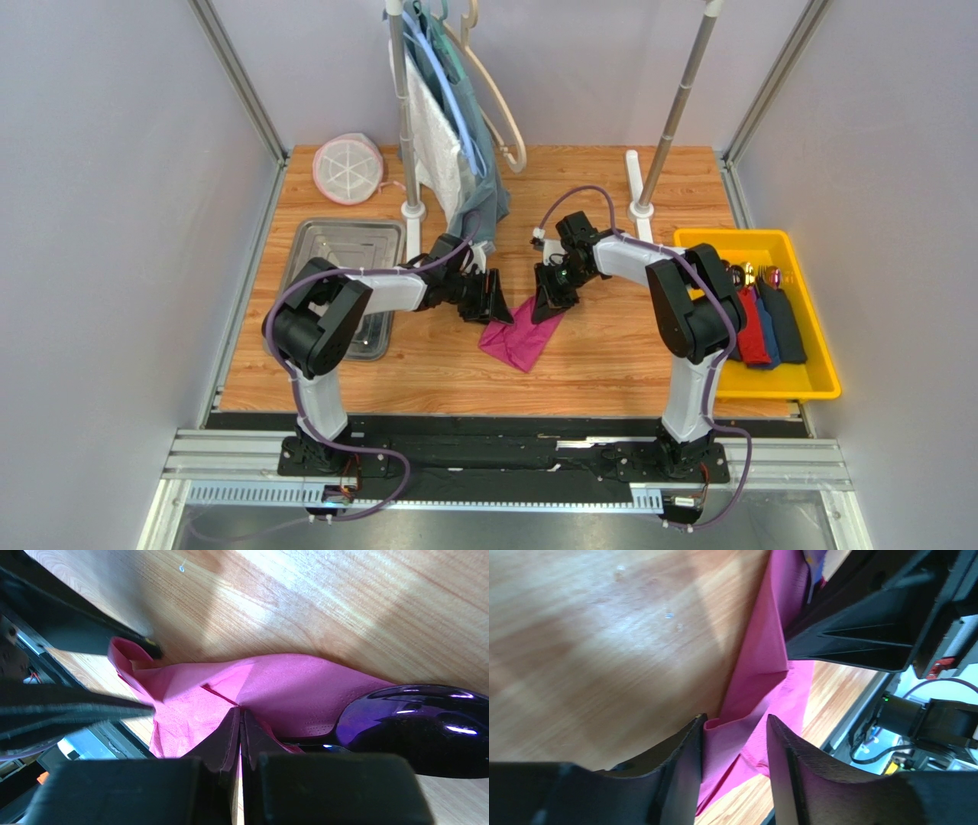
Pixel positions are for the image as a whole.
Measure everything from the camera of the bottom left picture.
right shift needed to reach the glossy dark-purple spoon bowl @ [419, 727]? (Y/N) Y
